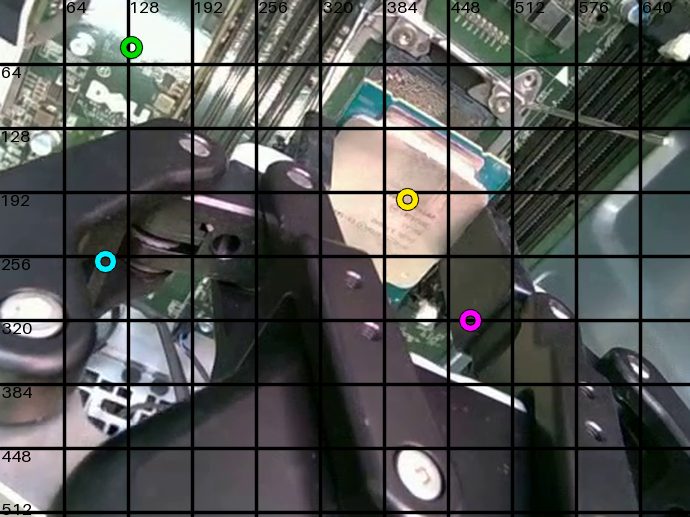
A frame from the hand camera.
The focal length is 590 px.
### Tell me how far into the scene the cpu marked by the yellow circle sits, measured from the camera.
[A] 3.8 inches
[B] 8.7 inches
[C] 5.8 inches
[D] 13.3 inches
C

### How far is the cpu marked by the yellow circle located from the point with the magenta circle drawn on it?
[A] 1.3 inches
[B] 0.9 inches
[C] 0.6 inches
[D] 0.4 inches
A

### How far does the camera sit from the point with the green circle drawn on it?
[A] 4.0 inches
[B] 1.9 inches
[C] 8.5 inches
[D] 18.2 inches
C

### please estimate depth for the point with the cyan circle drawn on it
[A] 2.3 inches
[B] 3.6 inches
B

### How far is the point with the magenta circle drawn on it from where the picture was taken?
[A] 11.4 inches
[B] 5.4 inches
B

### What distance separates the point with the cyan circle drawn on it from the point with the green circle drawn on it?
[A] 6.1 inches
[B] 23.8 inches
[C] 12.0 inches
A

